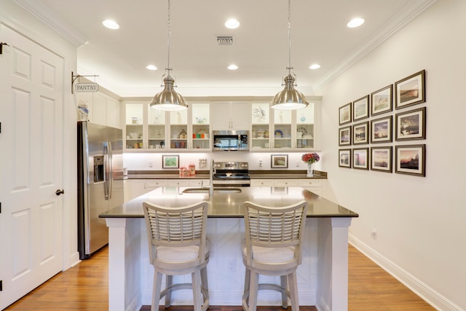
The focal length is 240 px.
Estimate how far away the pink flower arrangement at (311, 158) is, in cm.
465.6
